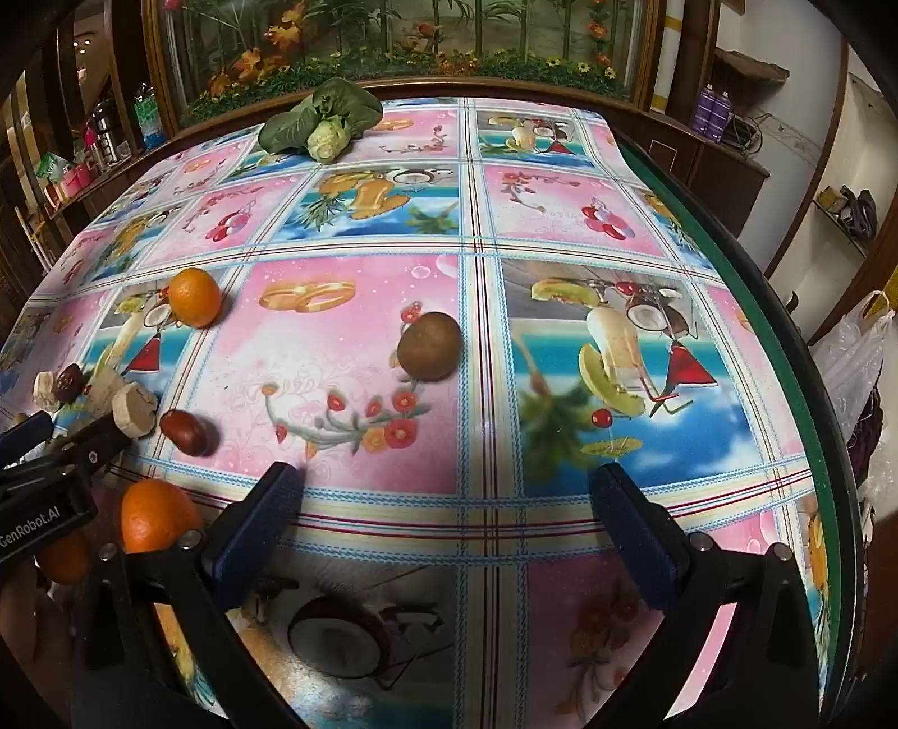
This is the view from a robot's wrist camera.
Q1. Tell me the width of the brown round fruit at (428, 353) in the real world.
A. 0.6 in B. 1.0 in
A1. B

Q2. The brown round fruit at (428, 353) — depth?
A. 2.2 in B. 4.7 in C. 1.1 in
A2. B

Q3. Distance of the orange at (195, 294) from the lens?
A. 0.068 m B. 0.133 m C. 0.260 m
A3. B

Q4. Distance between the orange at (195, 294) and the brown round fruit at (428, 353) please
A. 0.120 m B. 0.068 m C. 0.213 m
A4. A

